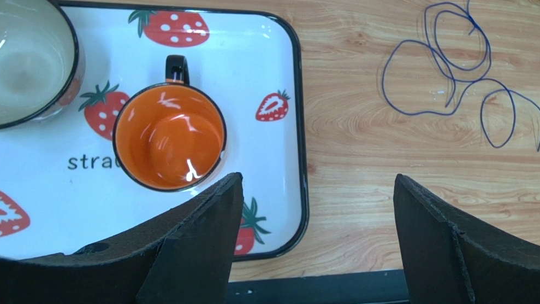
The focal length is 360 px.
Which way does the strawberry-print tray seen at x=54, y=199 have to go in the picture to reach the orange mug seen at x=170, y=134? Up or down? up
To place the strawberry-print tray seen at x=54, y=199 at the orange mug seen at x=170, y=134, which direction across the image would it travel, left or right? right
